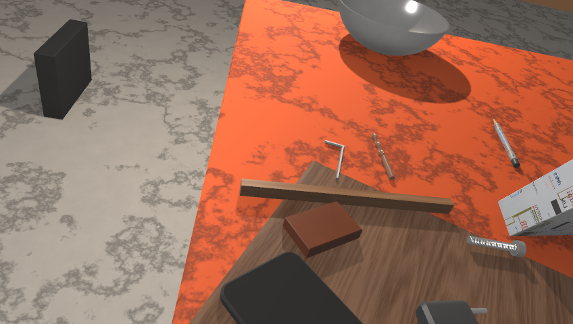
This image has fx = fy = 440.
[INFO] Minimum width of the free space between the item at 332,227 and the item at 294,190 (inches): 0.3 inches
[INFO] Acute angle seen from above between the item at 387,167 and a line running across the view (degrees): 84°
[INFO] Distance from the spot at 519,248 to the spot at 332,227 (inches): 7.1 inches
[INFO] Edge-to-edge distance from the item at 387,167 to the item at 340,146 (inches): 1.6 inches
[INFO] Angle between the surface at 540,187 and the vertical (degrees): 0°
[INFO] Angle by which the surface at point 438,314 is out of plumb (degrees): 90°
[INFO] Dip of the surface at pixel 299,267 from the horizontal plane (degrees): 0°
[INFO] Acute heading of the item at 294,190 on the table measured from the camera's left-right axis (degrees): 5°
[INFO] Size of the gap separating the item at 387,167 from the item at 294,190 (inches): 1.4 inches
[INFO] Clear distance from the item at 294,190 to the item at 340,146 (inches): 1.0 inches
